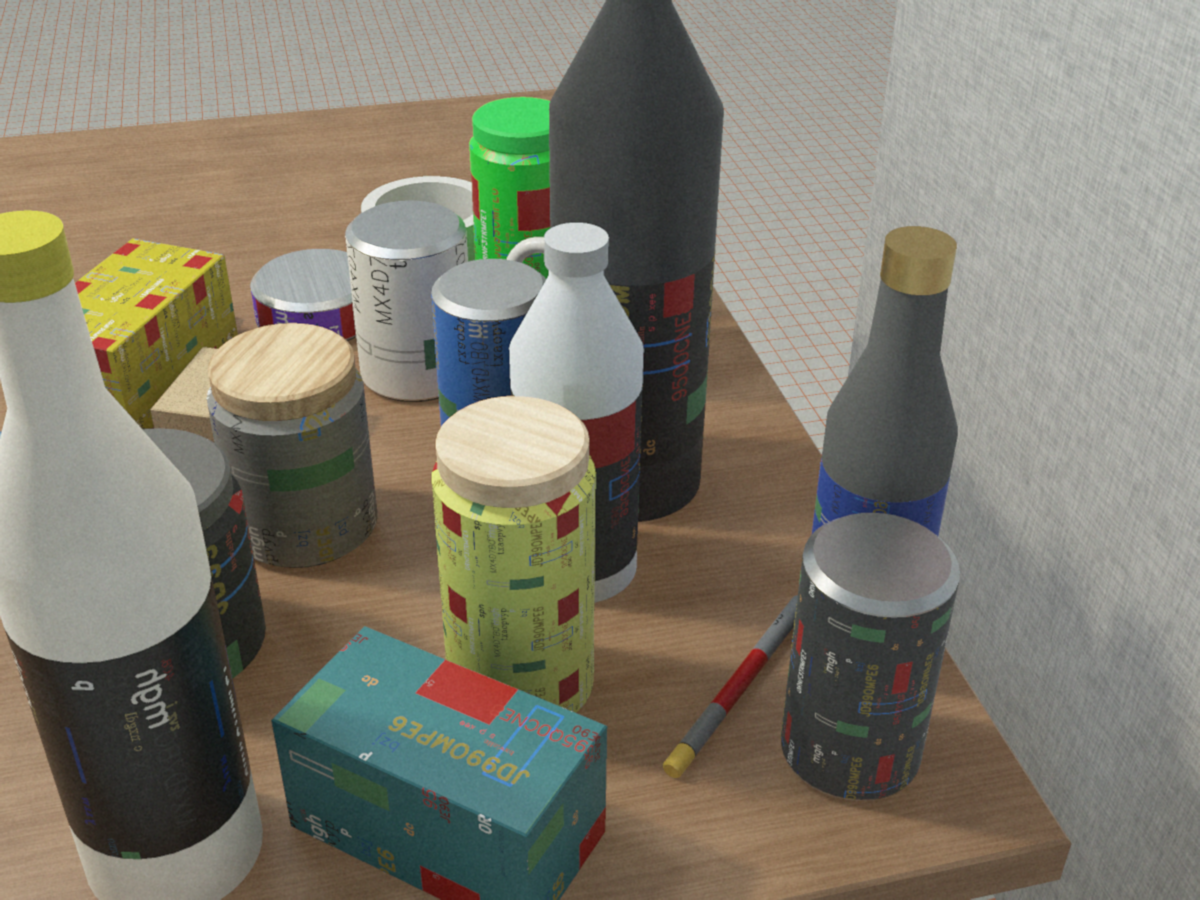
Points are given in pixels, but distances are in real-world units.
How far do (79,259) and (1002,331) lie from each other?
0.787 metres

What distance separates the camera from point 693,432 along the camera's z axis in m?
0.791

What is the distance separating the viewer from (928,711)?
0.623 metres

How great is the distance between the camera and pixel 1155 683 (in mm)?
1110

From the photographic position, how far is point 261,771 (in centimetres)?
65.4

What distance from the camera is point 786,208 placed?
2731 mm

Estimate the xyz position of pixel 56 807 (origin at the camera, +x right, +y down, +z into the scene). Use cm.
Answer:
(-24.6, 16.2, 63.6)

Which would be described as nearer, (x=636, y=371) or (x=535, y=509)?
(x=535, y=509)

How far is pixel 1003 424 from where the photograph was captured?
1.293 meters

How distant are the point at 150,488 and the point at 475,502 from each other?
148mm

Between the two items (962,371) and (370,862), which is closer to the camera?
(370,862)

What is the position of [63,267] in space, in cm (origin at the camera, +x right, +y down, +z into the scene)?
(-17.0, -5.8, 44.6)

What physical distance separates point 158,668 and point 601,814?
0.207 metres

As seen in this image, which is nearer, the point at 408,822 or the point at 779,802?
the point at 408,822

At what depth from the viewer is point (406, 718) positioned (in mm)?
588

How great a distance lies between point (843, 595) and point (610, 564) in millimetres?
188

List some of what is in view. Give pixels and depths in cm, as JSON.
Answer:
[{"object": "jar", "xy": [518, 546], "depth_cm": 59.9}, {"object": "can", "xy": [400, 292], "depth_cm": 85.1}]

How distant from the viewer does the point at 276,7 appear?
365.1cm
